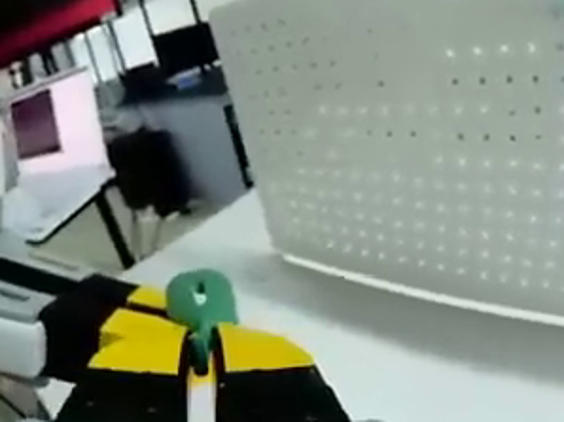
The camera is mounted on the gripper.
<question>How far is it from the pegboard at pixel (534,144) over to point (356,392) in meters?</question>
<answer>About 0.280 m apart.</answer>
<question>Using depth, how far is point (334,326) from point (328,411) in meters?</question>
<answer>I get 0.406 m.</answer>
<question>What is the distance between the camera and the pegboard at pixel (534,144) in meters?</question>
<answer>The depth is 0.301 m.</answer>
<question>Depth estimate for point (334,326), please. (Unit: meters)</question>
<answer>It's about 0.463 m away.</answer>
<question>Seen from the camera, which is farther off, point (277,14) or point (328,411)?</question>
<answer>That would be point (277,14).</answer>
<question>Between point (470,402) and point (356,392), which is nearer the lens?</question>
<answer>Point (470,402) is the nearer one.</answer>
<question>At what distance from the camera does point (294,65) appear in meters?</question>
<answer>About 0.423 m from the camera.</answer>
